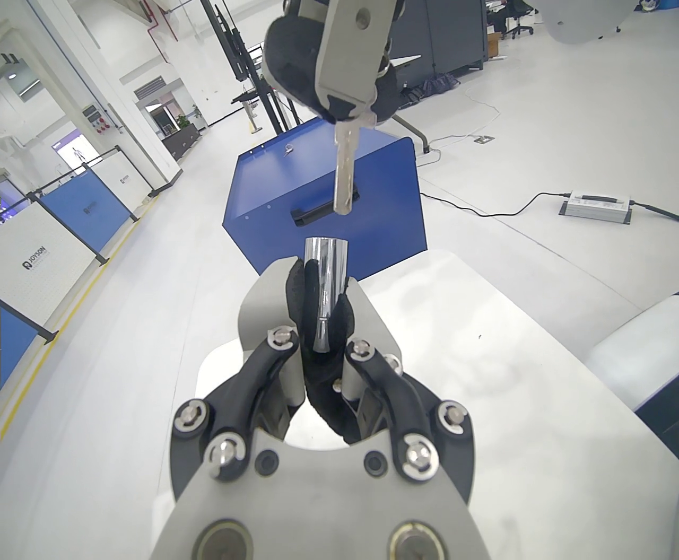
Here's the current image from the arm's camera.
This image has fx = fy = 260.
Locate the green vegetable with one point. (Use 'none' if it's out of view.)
none
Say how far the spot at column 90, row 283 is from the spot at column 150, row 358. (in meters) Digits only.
2.46
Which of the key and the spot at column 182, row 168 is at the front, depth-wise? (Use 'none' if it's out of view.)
none
